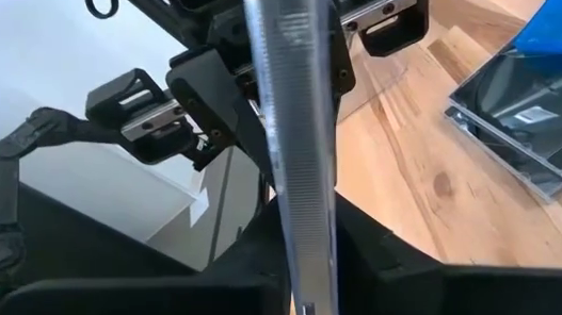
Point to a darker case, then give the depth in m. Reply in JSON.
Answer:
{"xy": [522, 123], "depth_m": 0.290}

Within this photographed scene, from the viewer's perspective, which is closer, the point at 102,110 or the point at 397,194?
the point at 102,110

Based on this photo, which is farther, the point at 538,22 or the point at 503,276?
the point at 538,22

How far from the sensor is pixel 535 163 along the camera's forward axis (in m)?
0.272

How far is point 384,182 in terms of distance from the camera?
0.394 meters

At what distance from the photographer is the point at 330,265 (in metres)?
0.072

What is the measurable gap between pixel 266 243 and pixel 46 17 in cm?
249.3

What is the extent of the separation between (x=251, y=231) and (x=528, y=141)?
0.291m

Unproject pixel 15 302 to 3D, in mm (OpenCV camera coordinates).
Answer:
(-26, 14, 34)

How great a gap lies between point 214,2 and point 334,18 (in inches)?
2.36

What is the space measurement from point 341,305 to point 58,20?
249.0cm

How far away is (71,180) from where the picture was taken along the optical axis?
231.2 cm

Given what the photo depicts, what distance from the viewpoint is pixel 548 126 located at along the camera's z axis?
27.1cm

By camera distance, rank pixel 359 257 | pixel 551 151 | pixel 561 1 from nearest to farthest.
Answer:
pixel 359 257 < pixel 551 151 < pixel 561 1

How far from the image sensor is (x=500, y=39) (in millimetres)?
380

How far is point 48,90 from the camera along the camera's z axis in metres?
2.058

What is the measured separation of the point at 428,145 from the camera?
0.376 metres

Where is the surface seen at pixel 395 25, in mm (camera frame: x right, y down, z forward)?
(63, -73, 189)
